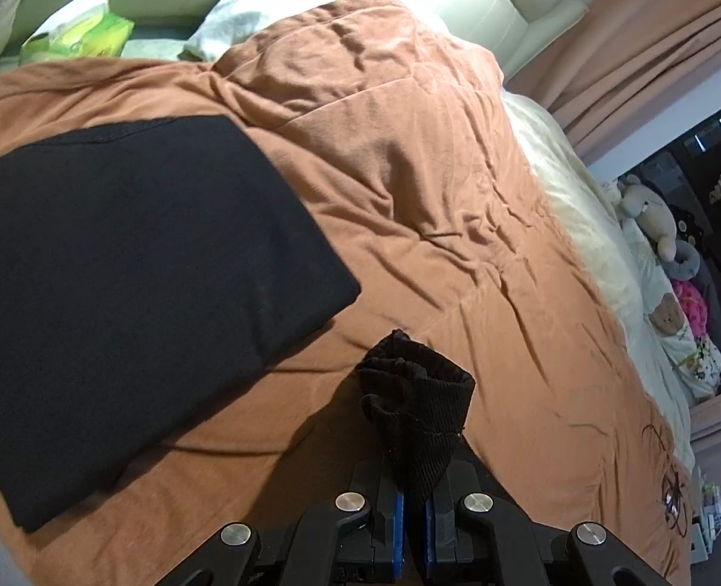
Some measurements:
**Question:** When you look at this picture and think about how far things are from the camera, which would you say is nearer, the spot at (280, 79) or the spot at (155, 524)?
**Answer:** spot at (155, 524)

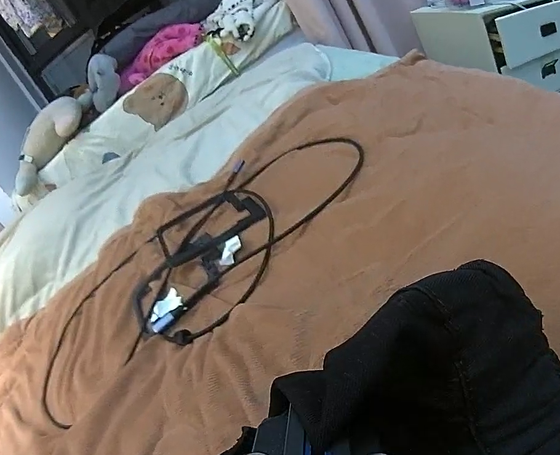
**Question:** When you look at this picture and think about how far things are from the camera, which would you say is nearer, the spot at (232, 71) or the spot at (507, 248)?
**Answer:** spot at (507, 248)

